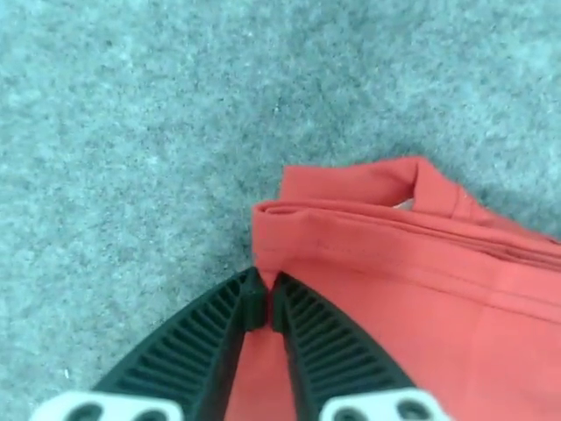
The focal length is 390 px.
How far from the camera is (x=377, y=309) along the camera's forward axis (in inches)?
5.41

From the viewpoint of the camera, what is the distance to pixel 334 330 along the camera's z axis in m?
0.101

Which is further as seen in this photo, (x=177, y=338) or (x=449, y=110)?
(x=449, y=110)

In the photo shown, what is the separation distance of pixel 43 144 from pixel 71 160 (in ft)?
0.038

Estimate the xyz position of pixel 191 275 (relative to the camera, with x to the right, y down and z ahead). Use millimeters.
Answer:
(-37, 24, 149)

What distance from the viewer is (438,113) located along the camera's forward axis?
15.5 cm

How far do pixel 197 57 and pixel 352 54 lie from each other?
0.059 metres

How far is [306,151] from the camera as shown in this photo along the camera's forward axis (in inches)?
5.97

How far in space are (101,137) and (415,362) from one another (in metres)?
0.139

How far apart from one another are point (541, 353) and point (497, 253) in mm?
39

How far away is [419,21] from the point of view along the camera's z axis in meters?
0.154

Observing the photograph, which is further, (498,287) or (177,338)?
(498,287)

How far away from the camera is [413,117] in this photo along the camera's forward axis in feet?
0.507

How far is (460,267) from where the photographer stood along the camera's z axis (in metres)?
0.134

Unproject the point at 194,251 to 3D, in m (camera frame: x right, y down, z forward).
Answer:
(-0.036, 0.015, 0.149)

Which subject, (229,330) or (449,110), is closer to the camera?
(229,330)

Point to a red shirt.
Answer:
(394, 273)

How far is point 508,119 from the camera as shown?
0.157 metres
